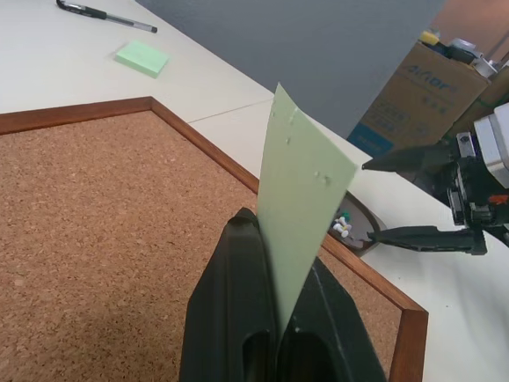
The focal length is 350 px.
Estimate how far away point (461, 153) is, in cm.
28.1
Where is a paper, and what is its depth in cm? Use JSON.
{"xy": [307, 173], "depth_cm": 6.6}
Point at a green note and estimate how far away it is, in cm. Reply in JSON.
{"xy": [138, 55], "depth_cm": 41.8}
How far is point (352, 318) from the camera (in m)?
0.06
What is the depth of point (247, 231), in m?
0.08
